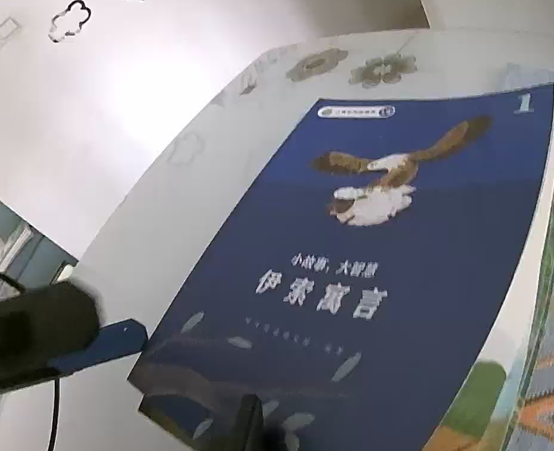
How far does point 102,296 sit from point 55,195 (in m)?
0.99

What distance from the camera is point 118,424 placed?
0.755 feet

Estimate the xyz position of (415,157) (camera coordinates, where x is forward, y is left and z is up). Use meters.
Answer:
(0.165, -0.065, 0.035)

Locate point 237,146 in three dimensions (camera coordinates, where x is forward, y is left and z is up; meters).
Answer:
(0.401, 0.044, 0.089)

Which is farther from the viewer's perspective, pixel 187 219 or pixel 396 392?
pixel 187 219

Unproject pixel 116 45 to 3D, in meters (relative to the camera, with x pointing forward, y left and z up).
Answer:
(1.152, 0.582, 0.697)

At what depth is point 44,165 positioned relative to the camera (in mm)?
1076

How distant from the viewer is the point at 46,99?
102.3cm

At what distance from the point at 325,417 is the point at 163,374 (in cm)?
9.1

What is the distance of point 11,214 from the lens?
115.6 cm

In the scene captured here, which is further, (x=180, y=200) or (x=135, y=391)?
(x=180, y=200)

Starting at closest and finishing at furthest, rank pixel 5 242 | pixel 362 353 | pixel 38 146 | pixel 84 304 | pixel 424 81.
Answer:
pixel 84 304, pixel 362 353, pixel 424 81, pixel 38 146, pixel 5 242

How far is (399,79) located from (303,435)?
0.34 meters

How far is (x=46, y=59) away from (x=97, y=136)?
1.203ft

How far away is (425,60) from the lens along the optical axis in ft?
1.13

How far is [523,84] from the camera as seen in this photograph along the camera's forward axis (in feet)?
0.83

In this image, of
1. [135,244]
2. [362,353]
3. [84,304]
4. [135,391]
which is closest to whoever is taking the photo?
[84,304]

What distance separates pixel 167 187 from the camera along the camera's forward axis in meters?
0.42

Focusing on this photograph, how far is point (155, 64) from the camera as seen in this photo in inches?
50.48

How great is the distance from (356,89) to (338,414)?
341 mm

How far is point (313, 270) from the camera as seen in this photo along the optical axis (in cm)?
15.1

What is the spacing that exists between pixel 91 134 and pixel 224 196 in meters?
1.08

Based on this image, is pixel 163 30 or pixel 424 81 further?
pixel 163 30
